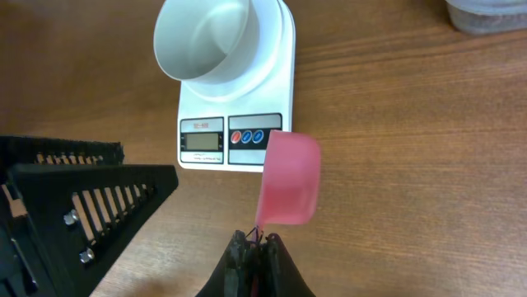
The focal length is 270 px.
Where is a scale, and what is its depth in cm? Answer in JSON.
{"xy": [231, 112], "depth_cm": 30.9}
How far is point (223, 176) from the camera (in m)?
0.331
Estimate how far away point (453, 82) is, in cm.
23.3
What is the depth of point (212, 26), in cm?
31.5
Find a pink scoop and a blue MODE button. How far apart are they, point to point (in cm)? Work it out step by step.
Pink scoop: at (291, 165), depth ≈ 10.5 cm
Blue MODE button: at (258, 134), depth ≈ 29.3 cm
Offset across the image ≈ 2.6 cm
Depth offset = 29.3 - 10.5 = 18.8 cm
Straight-line distance = √(offset across the image² + depth offset²) = √(2.6² + 18.8²) = 19.0 cm
